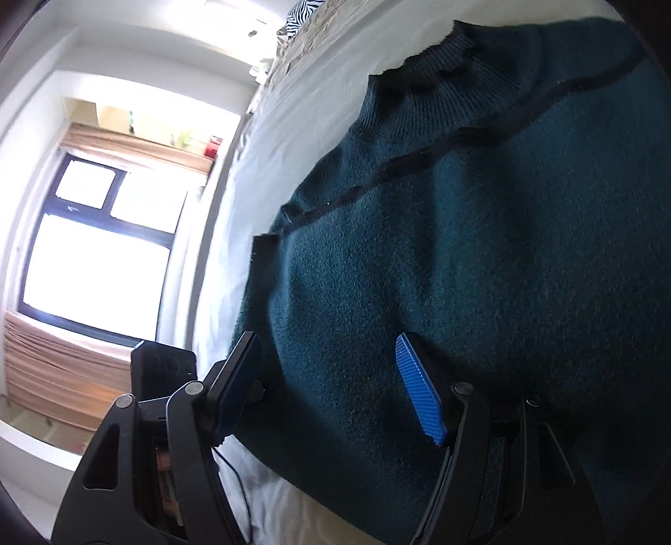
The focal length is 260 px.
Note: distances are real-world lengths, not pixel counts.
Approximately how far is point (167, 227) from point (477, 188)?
2806mm

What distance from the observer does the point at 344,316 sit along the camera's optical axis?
18.6 centimetres

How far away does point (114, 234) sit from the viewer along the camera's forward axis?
1930mm

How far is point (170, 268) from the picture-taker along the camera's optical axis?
2.118m

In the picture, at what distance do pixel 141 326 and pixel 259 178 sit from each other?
237.0cm

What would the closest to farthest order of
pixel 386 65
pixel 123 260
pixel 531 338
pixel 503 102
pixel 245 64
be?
pixel 531 338 < pixel 503 102 < pixel 386 65 < pixel 245 64 < pixel 123 260

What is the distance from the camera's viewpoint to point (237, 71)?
1620mm

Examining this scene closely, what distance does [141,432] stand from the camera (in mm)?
57

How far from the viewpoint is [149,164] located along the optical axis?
1.998m

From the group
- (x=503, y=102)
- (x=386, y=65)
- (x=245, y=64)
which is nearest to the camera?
(x=503, y=102)

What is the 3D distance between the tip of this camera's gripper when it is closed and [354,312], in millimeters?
55

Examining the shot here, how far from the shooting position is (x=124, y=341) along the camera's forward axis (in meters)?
1.775

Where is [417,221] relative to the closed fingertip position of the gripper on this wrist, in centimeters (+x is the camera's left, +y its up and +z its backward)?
(-5.6, 7.0, -2.7)

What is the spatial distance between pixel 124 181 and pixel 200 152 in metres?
0.898

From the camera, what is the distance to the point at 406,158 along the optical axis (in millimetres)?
171

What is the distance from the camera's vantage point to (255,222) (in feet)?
1.445

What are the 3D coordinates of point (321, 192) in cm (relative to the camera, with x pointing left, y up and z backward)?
(0.6, 8.4, -25.7)

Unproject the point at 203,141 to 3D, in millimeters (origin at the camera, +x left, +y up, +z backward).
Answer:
(1228, 1320, -2145)

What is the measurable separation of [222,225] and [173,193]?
2216mm

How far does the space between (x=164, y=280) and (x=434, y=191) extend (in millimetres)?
2590

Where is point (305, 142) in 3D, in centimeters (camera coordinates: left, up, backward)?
(3.2, 19.6, -35.2)

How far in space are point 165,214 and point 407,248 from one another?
2.790 meters

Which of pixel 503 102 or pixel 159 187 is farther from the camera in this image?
pixel 159 187

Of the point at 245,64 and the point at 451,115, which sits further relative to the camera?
the point at 245,64

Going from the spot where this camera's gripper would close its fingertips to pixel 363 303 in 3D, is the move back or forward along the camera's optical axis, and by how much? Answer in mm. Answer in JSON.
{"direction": "forward", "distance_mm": 47}

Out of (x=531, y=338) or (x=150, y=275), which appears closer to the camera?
(x=531, y=338)

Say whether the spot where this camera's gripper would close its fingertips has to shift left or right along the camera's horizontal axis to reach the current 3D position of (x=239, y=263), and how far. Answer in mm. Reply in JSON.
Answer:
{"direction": "left", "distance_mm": 159}
